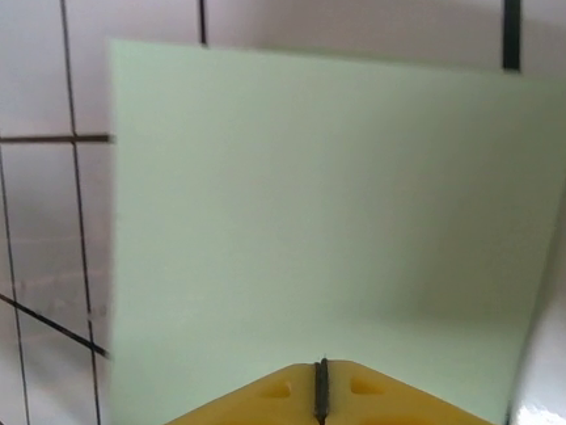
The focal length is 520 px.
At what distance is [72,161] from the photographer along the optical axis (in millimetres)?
247

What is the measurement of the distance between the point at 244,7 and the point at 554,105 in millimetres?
95

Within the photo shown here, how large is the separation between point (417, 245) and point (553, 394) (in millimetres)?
42

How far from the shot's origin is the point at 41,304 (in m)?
0.30

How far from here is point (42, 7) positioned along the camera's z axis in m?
0.25

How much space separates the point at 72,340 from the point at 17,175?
9.9cm

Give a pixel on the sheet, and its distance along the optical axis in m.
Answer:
(338, 196), 0.127 m

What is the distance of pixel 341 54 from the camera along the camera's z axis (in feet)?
0.43

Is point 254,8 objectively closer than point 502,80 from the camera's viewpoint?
No

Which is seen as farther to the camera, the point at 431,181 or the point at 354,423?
the point at 431,181

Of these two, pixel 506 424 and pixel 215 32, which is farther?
pixel 215 32

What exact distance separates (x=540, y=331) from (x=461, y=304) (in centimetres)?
1.7

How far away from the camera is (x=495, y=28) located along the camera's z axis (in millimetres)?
103

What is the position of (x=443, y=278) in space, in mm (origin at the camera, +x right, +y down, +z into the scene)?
(36, 15, 115)

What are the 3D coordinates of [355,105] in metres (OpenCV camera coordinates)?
(0.017, -0.025, 0.120)

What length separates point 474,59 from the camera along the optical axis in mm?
107

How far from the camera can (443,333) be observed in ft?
0.38

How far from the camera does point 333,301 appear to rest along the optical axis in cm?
13.4
